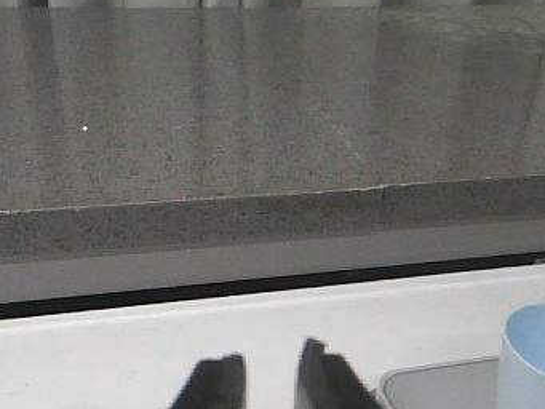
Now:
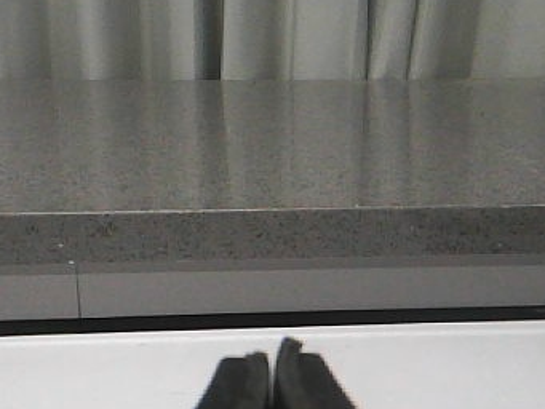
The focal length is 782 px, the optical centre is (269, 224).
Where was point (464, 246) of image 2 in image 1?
[282, 228]
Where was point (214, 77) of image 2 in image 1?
[41, 2]
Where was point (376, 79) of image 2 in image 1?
[210, 8]
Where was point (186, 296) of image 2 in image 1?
[20, 287]
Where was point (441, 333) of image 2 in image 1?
[264, 304]
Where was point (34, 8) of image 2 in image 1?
out of view
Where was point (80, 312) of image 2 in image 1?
out of view
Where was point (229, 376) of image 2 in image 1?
on the gripper
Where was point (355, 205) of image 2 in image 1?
[181, 196]
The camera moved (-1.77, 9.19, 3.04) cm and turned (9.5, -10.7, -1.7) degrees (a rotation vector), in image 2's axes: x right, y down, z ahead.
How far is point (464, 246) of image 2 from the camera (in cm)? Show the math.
Match in image 1: (282, 228)
Lens distortion: small
Without the rotation = (282, 228) rotated by (-9.5, 10.7, 1.7) degrees = (430, 363)
Disparity in y = 363 - 246 = 117 px
Pixels from centre = 363 - 224 = 139 px
Depth = (focal length * move down - pixels from centre * move ahead) / disparity = (782 * 9.19 - 139 * 3.04) / 117 = (7186.58 - 422.56) / 117 = 6764.02 / 117 = 57.8 cm
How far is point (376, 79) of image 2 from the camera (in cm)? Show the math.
Match in image 1: (210, 8)
Lens distortion: small
Without the rotation = (210, 8) rotated by (-9.5, 10.7, 1.7) degrees = (361, 143)
Disparity in y = 143 - 79 = 64 px
Pixels from centre = 143 - 224 = -81 px
Depth = (focal length * move down - pixels from centre * move ahead) / disparity = (782 * 9.19 - (-81) * 3.04) / 64 = (7186.58 - (-246.24)) / 64 = 7432.82 / 64 = 116.1 cm
